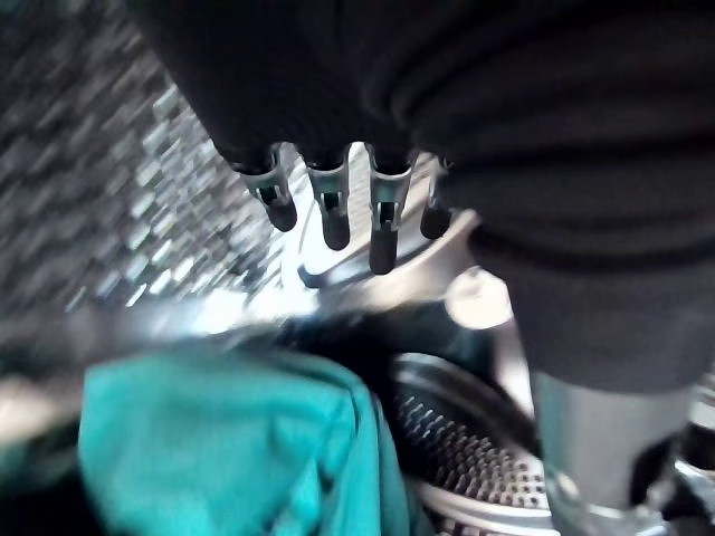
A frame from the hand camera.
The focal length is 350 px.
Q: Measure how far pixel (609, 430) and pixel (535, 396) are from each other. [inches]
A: I'd say 0.8 inches.
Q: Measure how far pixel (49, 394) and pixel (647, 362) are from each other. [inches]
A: I'd say 9.6 inches.
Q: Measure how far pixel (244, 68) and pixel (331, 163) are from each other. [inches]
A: I'd say 2.6 inches.
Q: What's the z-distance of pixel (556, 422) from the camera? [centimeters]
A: Its depth is about 9.0 centimeters.
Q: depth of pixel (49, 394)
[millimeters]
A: It's about 178 millimeters away.
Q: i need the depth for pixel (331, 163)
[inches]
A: 5.4 inches or so.
